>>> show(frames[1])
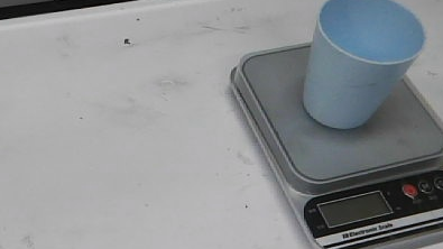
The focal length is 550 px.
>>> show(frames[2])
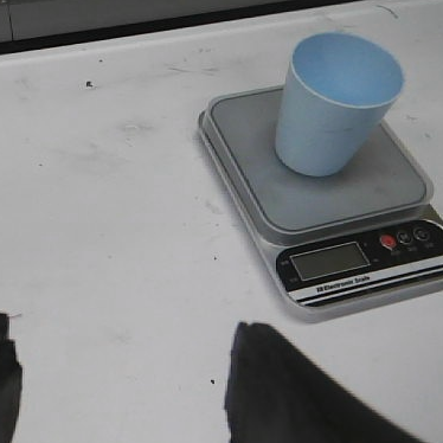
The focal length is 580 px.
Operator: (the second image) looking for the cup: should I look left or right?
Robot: Right
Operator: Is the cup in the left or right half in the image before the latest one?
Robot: Right
